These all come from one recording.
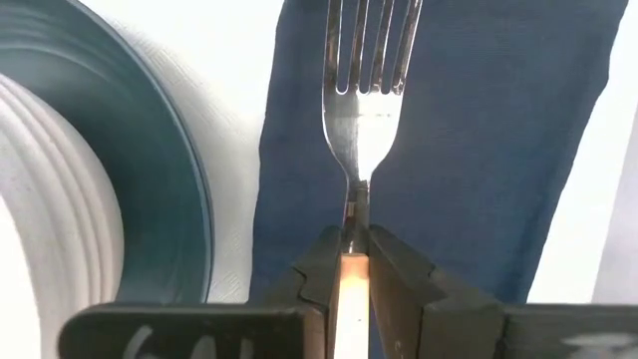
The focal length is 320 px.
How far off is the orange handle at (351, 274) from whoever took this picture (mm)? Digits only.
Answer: 92
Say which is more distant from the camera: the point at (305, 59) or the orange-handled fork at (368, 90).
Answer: point at (305, 59)
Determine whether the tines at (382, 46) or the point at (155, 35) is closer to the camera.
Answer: tines at (382, 46)
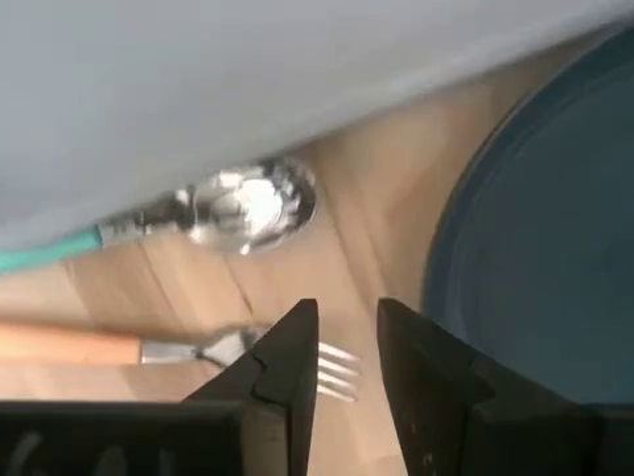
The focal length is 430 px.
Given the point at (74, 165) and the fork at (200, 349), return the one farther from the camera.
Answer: fork at (200, 349)
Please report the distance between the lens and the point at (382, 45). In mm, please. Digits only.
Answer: 150
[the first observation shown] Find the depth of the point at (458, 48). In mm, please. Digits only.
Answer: 129
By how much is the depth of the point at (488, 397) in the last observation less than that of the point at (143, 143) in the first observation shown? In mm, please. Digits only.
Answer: 85
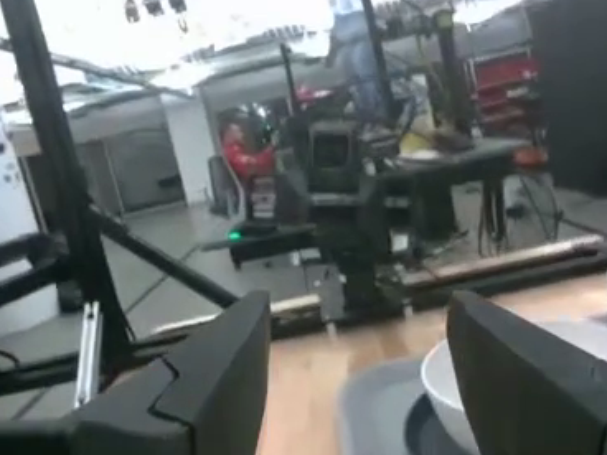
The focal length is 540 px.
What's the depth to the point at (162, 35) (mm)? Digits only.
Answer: 4158
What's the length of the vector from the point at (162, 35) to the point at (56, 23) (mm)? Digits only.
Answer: 838
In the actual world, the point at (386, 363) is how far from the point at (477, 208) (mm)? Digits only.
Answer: 1303
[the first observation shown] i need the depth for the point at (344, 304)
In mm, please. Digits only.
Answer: 90
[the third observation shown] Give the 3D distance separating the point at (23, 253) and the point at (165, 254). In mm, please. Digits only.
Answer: 331
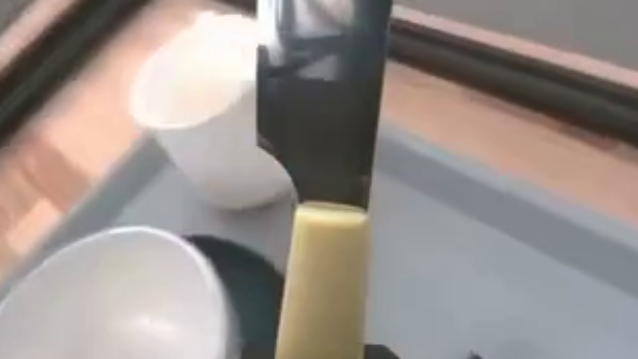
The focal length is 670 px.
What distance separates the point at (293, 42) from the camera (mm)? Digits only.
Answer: 94
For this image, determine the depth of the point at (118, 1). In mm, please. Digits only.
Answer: 650
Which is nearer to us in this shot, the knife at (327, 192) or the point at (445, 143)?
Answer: knife at (327, 192)
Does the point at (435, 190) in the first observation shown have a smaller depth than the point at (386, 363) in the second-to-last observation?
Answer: Yes
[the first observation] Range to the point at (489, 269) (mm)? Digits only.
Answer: 140
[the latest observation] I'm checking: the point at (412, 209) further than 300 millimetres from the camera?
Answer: Yes
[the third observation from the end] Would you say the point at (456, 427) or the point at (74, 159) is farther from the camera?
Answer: point at (74, 159)
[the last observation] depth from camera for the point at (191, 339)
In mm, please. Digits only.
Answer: 327
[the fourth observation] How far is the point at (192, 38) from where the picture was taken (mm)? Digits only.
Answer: 404
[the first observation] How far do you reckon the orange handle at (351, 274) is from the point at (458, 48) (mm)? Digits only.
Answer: 99
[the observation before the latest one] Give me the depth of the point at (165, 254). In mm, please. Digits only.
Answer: 775
